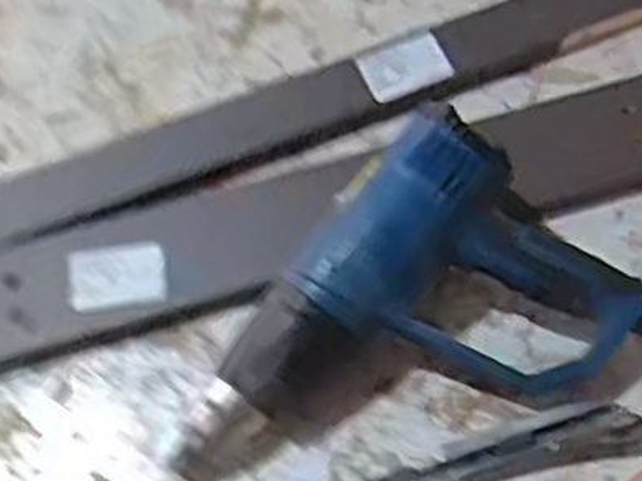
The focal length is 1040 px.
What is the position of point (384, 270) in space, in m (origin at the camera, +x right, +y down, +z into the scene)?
(0.039, 0.019, 0.643)

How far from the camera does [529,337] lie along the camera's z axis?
26.84 inches

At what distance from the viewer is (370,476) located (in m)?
0.655

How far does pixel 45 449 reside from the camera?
68.7 cm

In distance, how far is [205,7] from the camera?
841 millimetres

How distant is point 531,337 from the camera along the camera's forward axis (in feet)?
2.236

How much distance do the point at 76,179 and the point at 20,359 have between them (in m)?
0.133

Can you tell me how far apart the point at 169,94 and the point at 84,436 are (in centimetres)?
27.0

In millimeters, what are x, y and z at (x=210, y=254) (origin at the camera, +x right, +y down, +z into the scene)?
(-74, 11, 731)

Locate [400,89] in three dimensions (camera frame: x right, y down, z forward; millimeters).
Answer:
(59, -110, 772)

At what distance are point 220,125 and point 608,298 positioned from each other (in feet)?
1.010

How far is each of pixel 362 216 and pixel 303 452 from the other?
0.515ft

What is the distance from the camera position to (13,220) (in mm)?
752

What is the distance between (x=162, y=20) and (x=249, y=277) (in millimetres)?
233

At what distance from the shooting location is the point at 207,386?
692mm

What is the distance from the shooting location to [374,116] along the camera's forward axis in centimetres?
77.0

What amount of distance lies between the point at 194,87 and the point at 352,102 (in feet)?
0.418

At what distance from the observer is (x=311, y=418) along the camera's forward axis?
0.669 m
